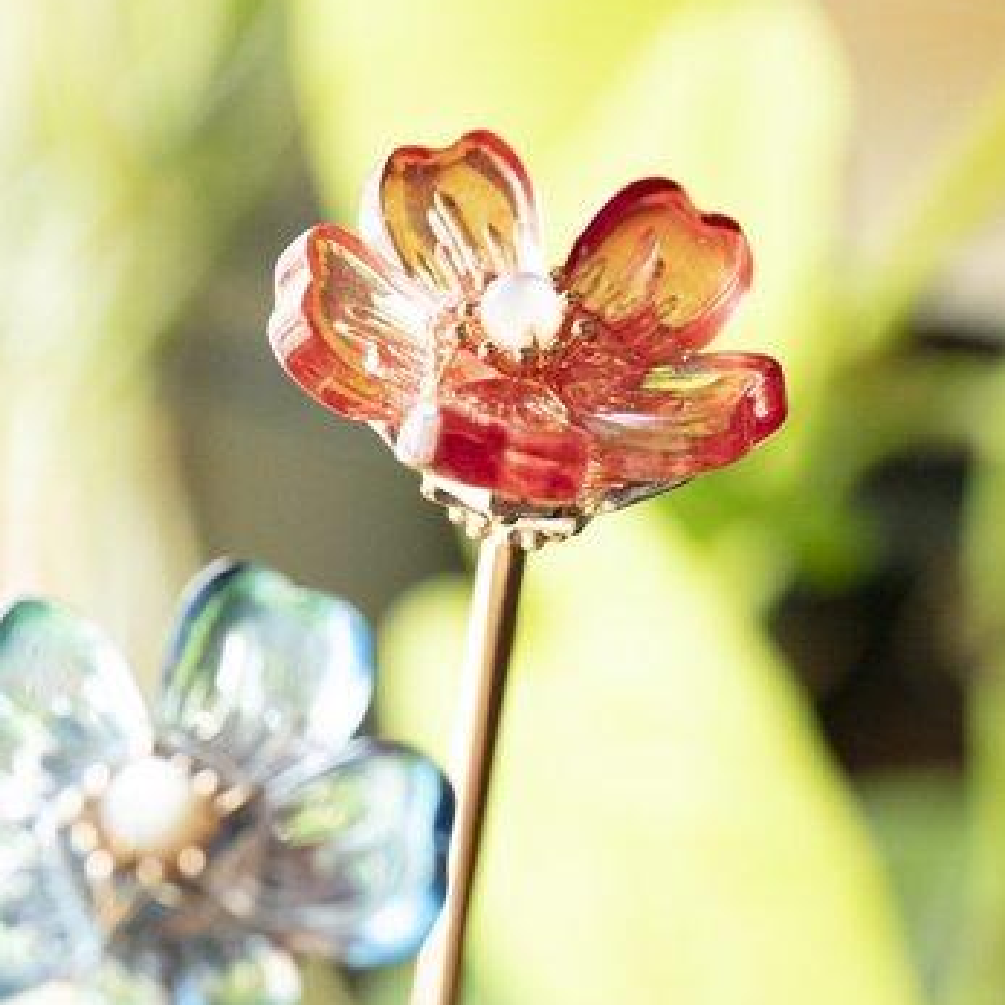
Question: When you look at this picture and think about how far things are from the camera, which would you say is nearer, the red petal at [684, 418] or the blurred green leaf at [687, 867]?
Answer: the red petal

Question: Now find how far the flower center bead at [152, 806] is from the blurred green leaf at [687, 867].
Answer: about 12.9 cm

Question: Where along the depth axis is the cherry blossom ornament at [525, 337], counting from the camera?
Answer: about 14.4 cm

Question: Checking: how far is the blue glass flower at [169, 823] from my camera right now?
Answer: about 14.8 cm

